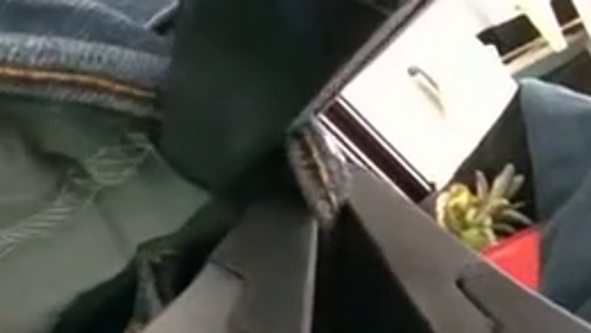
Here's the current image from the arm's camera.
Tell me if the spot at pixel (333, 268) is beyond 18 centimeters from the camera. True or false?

false

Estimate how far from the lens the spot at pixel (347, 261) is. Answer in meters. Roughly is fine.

0.09

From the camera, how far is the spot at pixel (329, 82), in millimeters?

90

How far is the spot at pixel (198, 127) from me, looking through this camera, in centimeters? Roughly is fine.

10

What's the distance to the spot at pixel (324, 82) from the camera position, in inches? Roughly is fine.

4

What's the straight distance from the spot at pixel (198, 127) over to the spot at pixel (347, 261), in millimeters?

29

